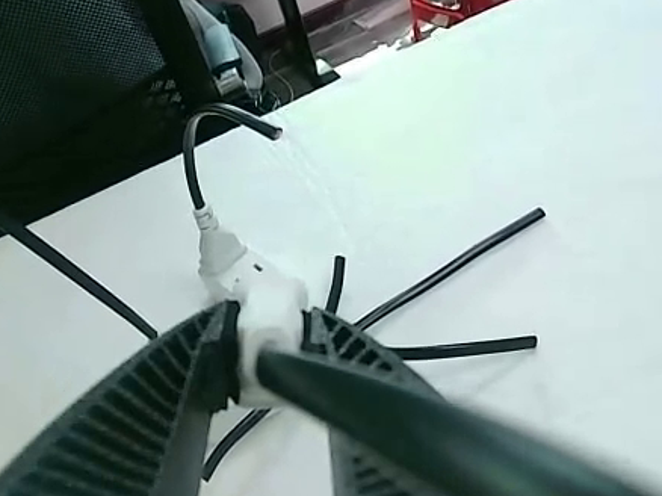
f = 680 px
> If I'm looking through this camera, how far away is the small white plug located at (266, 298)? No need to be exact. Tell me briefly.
Somewhere near 130 millimetres.
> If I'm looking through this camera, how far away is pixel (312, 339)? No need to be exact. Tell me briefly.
Somewhere near 122 millimetres.
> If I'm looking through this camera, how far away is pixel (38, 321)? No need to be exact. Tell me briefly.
Somewhere near 398 millimetres.
